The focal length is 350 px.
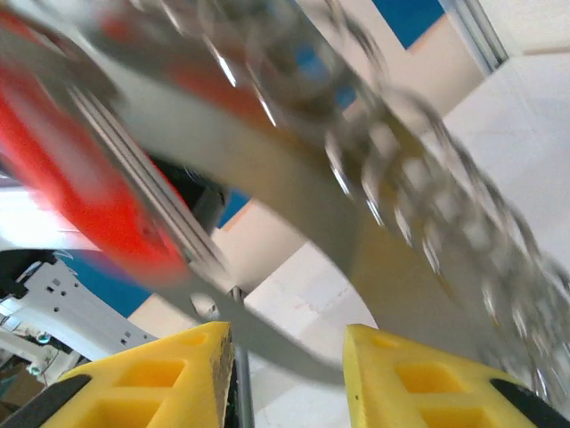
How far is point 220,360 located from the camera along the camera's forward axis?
3.15 inches

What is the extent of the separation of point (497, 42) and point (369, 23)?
25.5cm

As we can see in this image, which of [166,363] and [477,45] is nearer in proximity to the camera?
[166,363]

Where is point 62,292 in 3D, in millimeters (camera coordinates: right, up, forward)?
(-251, -90, 394)

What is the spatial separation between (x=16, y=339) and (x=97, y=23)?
1.47 meters

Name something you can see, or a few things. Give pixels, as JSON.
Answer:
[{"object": "key", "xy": [98, 196]}, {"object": "blurred keyring", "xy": [334, 227]}, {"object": "fringe", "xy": [427, 223]}]

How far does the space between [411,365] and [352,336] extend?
1.7cm

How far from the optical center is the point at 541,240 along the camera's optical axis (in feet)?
1.20

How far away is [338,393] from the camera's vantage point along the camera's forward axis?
1.353ft

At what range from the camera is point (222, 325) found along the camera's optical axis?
0.09 m

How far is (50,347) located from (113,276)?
73.8cm

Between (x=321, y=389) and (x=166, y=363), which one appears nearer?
(x=166, y=363)

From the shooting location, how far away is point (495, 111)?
0.57 m

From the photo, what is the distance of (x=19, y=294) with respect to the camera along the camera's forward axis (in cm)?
35.4

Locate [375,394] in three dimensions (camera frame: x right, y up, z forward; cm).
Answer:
(1.7, -3.3, 6.4)

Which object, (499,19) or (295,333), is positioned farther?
(499,19)

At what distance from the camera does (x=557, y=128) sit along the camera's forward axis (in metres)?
0.45

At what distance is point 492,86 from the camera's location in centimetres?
62.3
